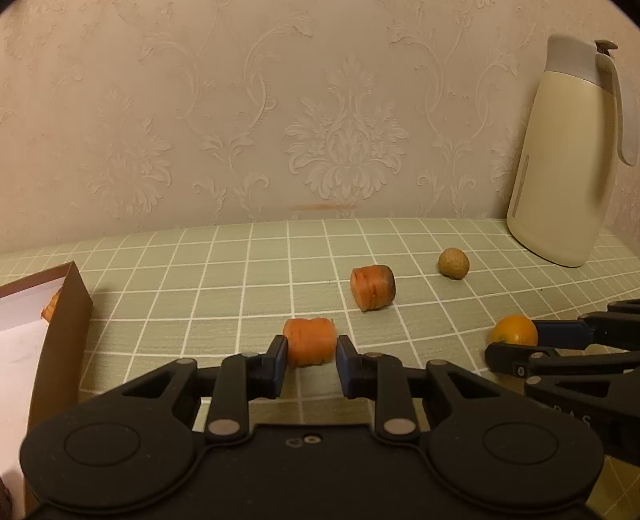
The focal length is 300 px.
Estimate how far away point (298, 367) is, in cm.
17.3
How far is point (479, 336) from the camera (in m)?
0.190
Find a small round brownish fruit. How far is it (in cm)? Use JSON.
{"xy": [453, 263], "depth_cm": 23.5}
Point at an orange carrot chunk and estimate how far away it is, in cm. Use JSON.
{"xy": [309, 341], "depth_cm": 15.2}
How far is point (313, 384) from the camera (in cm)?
16.4
